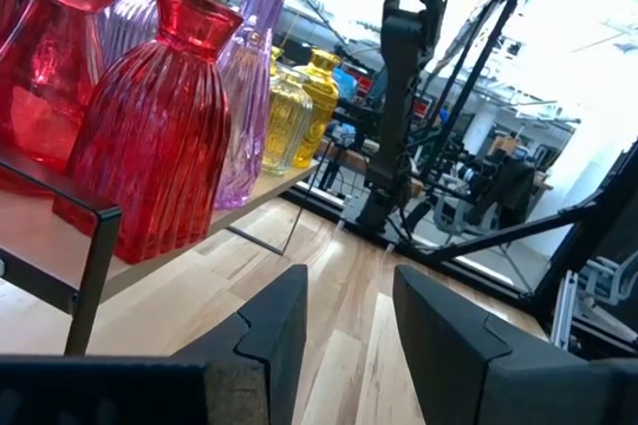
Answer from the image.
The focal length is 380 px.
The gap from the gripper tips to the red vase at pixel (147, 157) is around 10.4 centimetres.
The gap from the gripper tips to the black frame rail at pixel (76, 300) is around 10.3 centimetres.
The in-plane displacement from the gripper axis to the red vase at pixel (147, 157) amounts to 8.2 centimetres to the left and 2.4 centimetres up.
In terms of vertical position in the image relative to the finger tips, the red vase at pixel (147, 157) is further up.
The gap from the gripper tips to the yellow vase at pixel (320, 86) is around 32.6 centimetres.
